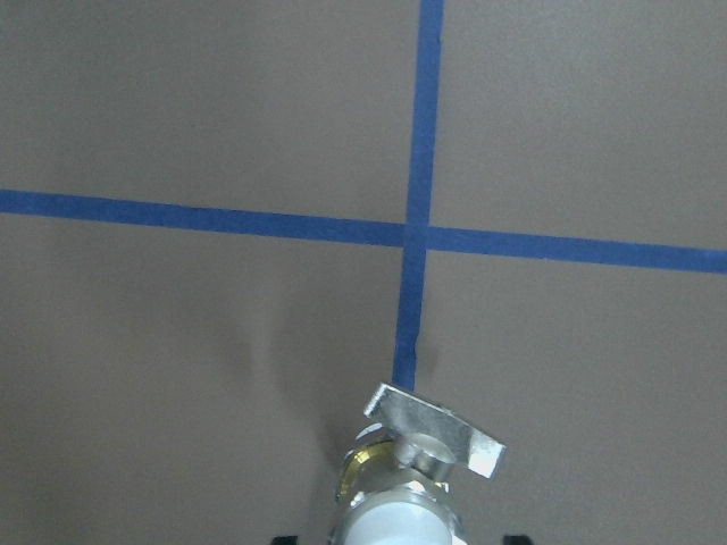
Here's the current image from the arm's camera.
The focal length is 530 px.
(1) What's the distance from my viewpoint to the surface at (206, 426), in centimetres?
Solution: 22.9cm
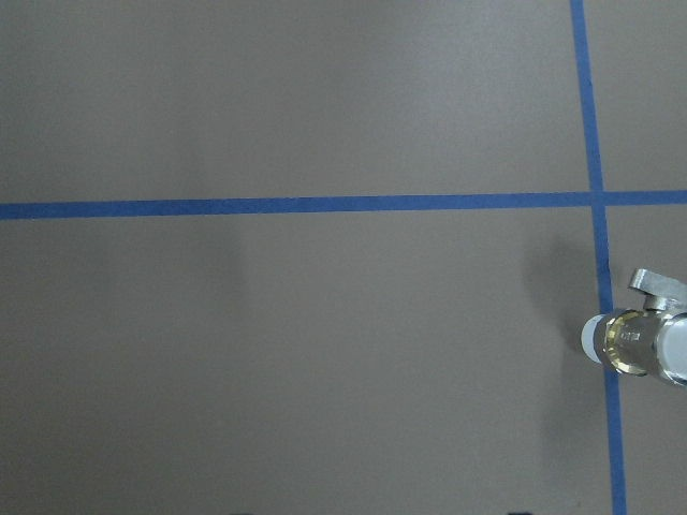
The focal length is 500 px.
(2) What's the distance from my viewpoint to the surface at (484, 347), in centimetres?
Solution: 33.3cm
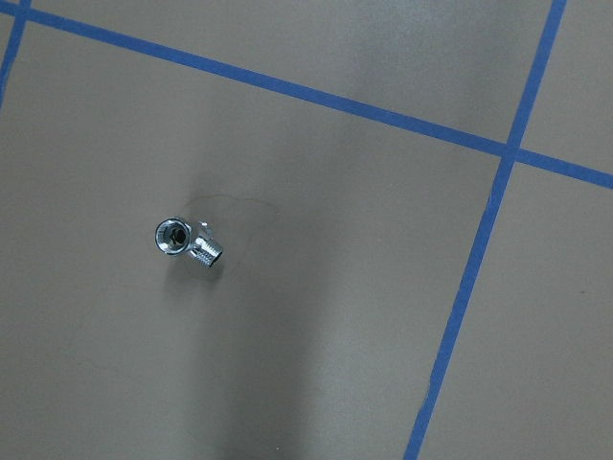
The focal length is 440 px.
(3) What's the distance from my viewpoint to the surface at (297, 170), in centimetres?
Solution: 34.4cm
